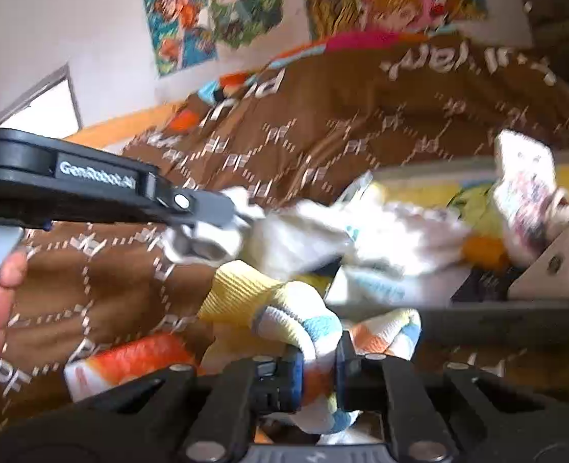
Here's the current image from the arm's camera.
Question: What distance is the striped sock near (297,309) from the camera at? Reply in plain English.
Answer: Estimated at 13.4 cm.

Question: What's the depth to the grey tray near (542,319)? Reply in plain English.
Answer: Depth: 16.1 cm.

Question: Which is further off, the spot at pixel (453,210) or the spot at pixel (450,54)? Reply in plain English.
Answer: The spot at pixel (450,54) is farther.

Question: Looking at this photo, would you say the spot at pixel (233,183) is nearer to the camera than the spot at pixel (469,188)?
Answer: no

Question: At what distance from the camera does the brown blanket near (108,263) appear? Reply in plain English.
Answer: Somewhere near 35.1 cm.

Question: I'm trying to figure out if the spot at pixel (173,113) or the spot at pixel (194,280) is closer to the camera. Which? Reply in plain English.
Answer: The spot at pixel (194,280) is closer to the camera.

